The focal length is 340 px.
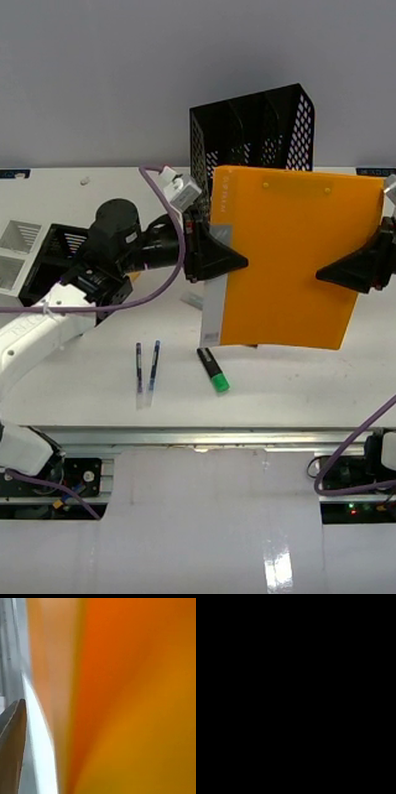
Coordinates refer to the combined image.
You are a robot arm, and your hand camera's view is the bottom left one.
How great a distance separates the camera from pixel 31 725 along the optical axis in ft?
1.830

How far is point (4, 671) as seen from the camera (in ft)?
2.170

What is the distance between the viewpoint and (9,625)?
0.740 m

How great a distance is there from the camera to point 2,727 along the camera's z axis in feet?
0.363

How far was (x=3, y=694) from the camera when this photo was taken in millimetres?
627

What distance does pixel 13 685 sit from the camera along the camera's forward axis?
2.068ft
